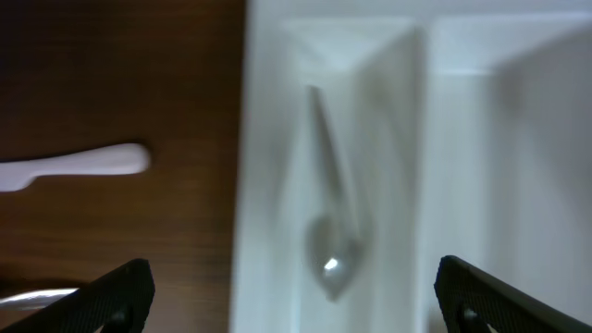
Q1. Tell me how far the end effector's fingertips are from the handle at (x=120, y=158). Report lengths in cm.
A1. about 18.7 cm

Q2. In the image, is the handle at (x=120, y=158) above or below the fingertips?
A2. above

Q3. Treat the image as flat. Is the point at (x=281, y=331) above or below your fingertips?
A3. below

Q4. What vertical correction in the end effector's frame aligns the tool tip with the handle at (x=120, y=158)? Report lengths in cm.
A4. down: 2.0 cm

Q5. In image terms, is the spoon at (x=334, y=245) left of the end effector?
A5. no

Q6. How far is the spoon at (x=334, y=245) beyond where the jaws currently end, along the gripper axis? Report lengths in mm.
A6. about 85 mm

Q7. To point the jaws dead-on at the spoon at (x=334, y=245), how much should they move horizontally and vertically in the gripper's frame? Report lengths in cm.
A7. right: 2.5 cm, then down: 6.2 cm

